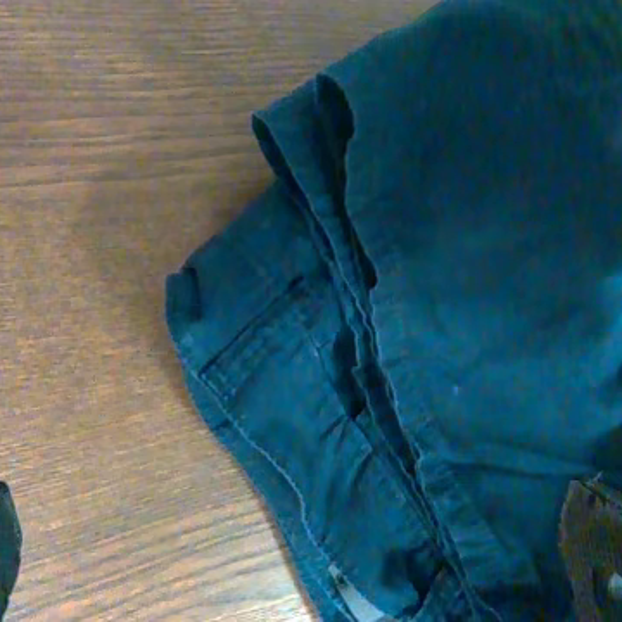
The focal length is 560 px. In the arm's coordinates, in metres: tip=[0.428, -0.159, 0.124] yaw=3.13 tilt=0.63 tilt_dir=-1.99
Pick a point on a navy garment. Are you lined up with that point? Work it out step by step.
Navy garment: at (379, 394)
Going straight down, the gripper lands at: (199, 433)
Error right in the image ≈ 0.071 m
Error up in the image ≈ 0.016 m
Image right, in the arm's axes = (cos(yaw), sin(yaw)) = (cos(3.13), sin(3.13)) = (-1.000, 0.012)
Image up, in the arm's axes = (-sin(yaw), cos(yaw)) = (-0.012, -1.000)
Move = error right × image right + error up × image up = 0.071 × (-1.000, 0.012) + 0.016 × (-0.012, -1.000) = (-0.071, -0.015) m
New position = tip + move = (0.428, -0.159) + (-0.071, -0.015) = (0.357, -0.174) m
Length of the move = √((-0.071)² + (-0.015)²) = 0.073 m
Lined up (within 0.02 m)? 0.073 ≥ 0.02, so no
